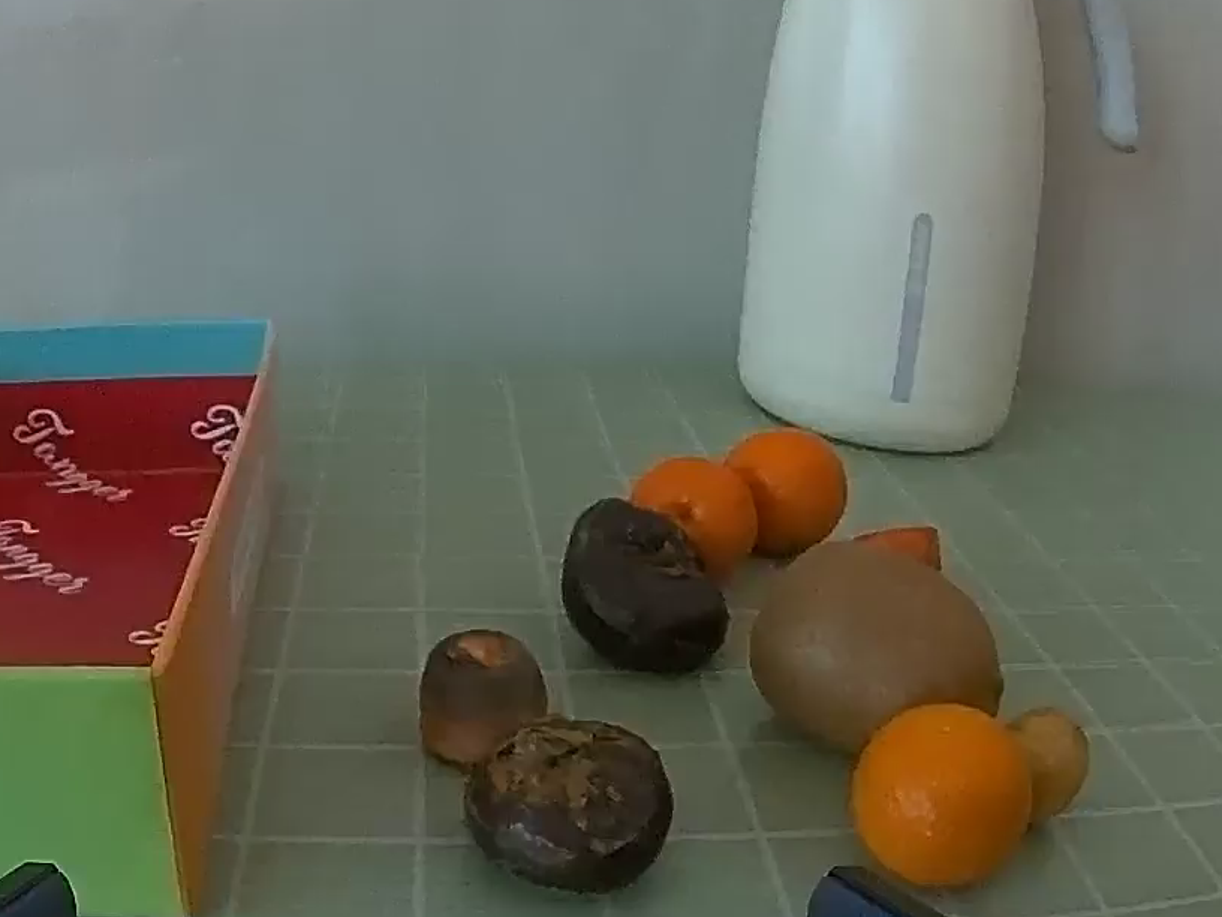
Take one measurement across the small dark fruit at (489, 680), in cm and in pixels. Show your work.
Physical size ≈ 3.0 cm
Opposite edges: (420, 730), (530, 652)
Apparent size = sqrt((530 - 420)^2 + (730 - 652)^2) = 135 px
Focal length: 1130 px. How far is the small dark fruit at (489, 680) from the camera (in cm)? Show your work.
Depth = focal length * physical size / apparent size = 1130 * 3.0 / 135 = 25.1 cm
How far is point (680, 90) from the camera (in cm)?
49.4
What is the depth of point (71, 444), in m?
0.398
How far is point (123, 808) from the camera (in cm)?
19.1
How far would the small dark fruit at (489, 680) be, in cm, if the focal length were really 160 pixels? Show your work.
Depth = focal length * physical size / apparent size = 160 * 3.0 / 135 = 3.6 cm
